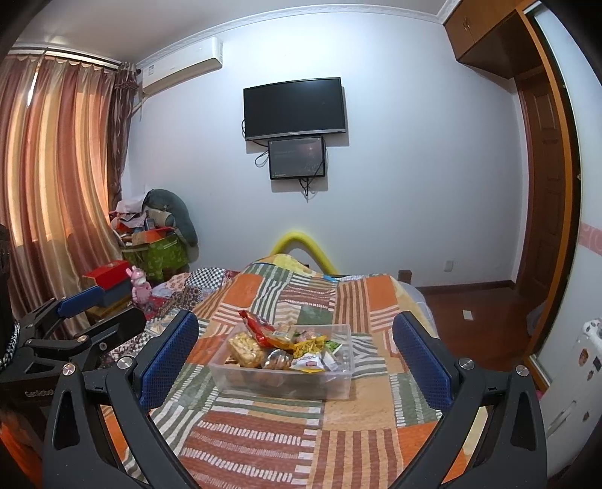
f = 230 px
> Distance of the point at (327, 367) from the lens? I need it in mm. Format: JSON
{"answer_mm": 343}
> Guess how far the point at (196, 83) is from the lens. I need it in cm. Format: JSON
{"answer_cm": 152.5}
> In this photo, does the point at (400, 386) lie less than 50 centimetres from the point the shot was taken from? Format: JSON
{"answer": true}
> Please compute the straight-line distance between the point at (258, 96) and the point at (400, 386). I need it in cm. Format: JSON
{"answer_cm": 182.5}
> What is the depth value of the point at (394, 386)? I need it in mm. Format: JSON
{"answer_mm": 339}
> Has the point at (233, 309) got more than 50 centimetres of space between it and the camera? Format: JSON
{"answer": true}
